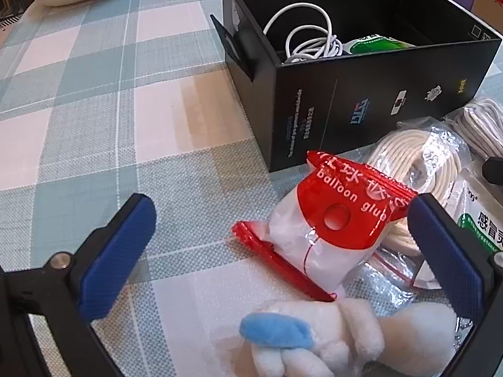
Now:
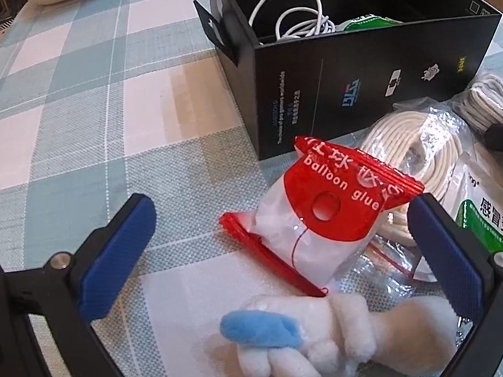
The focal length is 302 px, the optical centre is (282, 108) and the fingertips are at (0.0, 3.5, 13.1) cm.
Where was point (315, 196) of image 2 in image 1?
[327, 207]
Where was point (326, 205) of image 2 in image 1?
[337, 216]
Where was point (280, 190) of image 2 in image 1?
[293, 201]
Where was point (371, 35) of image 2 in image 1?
[381, 58]
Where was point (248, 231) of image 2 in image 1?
[261, 239]
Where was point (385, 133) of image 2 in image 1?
[389, 150]
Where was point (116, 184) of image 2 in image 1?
[127, 191]
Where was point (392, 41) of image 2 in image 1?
[399, 64]
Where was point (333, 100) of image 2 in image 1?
[343, 117]
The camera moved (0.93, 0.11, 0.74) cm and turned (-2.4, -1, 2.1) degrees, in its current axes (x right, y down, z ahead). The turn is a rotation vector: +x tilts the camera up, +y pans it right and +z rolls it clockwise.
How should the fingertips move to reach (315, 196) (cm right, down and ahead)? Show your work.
In image 1: (327, 207)
Lens distortion: small
Corrected for the turn = (327, 207) rotated by (2.4, 1, -2.1) degrees = (335, 192)
Disparity in x = 335 - 315 = 20 px
Pixels from centre = 335 - 282 = 53 px
Depth = (focal length × move right - pixels from centre × move ahead) / disparity = (302 × 0.93 - 53 × 0.74) / 20 = (280.86 - 39.22) / 20 = 241.64 / 20 = 12.1 cm
Right of the camera ≈ 1.4 cm
Down from the camera ≈ 3.7 cm
From the fingertips = (right, down, depth) - fingertips = (1.4, 3.7, 12.1) - (0.0, 3.5, 13.1) = (1.4, 0.2, -1.0) cm
Would closing now pinch that exact spot? yes
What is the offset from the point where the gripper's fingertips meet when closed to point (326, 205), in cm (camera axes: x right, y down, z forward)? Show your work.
In image 1: (337, 216)
Lens distortion: small
Corrected for the turn = (337, 216) rotated by (2.4, 1, -2.1) degrees = (345, 200)
Disparity in x = 345 - 326 = 19 px
Pixels from centre = 345 - 282 = 63 px
Depth = (focal length × move right - pixels from centre × move ahead) / disparity = (302 × 0.93 - 63 × 0.74) / 19 = (280.86 - 46.62) / 19 = 234.24 / 19 = 12.3 cm
Right of the camera ≈ 1.9 cm
Down from the camera ≈ 4.1 cm
From the fingertips = (right, down, depth) - fingertips = (1.9, 4.1, 12.3) - (0.0, 3.5, 13.1) = (1.9, 0.6, -0.8) cm
Would closing now pinch that exact spot? yes
